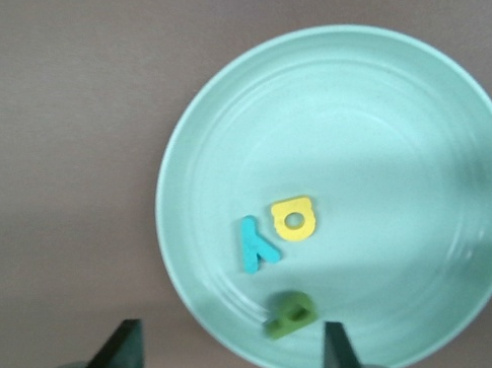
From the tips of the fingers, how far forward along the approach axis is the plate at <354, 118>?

7.4 centimeters.

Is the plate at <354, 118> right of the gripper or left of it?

Right.

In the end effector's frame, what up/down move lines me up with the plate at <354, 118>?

Up by 9.6 centimeters.

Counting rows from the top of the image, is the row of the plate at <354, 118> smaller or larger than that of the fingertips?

Smaller.

